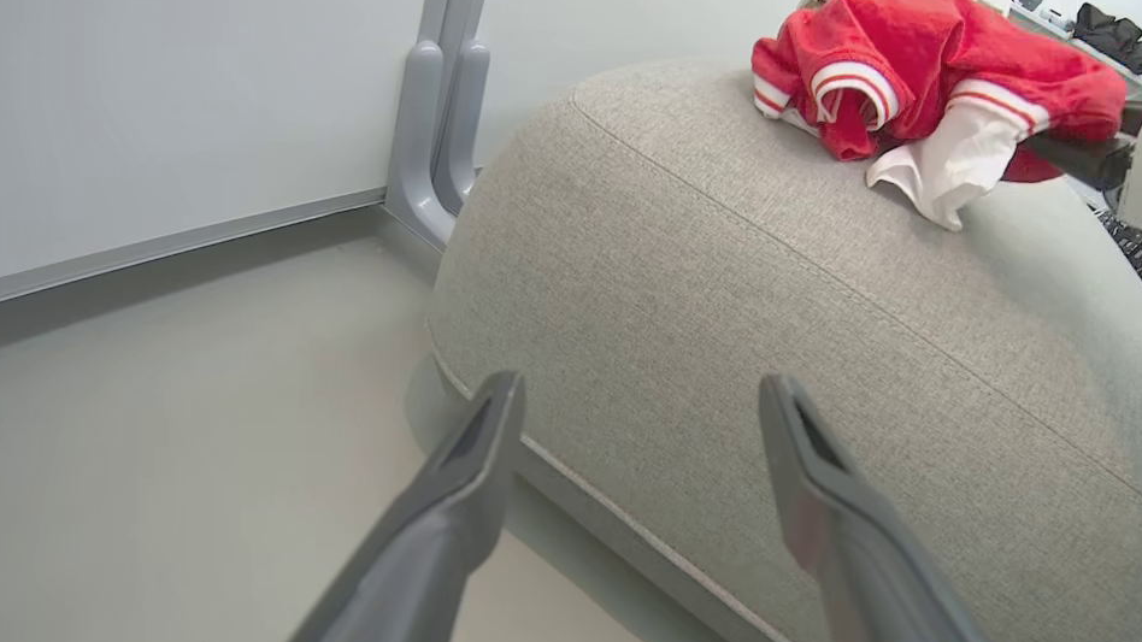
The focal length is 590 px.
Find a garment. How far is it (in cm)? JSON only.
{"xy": [899, 70], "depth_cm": 34.0}
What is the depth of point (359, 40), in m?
0.493
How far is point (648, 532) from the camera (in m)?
0.404
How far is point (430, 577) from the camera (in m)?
0.070
